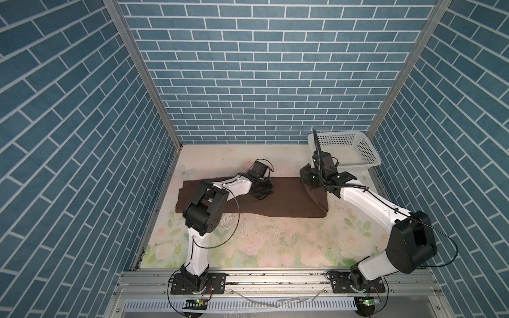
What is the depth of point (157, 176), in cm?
104.4
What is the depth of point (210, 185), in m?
0.580
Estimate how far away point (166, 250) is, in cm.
83.5
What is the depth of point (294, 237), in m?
0.872
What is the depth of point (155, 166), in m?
1.019
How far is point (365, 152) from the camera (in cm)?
112.1
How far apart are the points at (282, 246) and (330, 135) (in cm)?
69.5
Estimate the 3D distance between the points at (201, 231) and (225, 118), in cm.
73.1
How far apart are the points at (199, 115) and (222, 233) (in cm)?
65.1
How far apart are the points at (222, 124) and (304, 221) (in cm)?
70.5
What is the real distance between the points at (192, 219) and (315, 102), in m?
0.839
